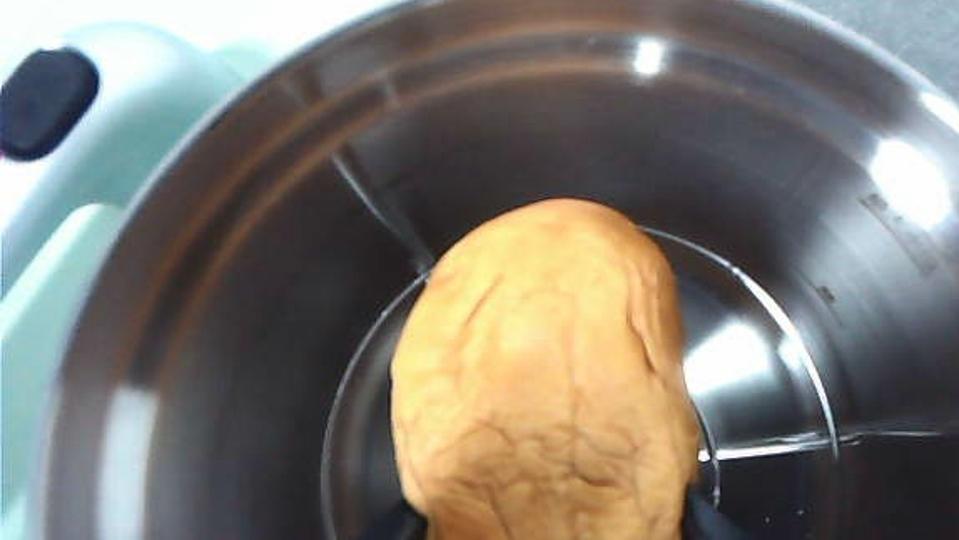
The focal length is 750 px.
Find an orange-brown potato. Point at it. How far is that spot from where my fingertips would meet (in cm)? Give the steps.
Where the fingertips would meet: pixel (554, 517), depth: about 12.3 cm
Orange-brown potato: pixel (545, 442), depth: about 10.6 cm
Ahead = object depth - fingertip depth = 10.6 - 12.3 = -1.7 cm
Right of the fingertips: about -0.1 cm
Down from the fingertips: about -1.5 cm
Total distance = sqrt(ahead^2 + right^2 + down^2) = sqrt((-1.7)^2 + (-0.1)^2 + (-1.5)^2) = 2.3 cm
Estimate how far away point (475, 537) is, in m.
0.10
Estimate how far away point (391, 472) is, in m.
0.18
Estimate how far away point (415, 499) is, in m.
0.11
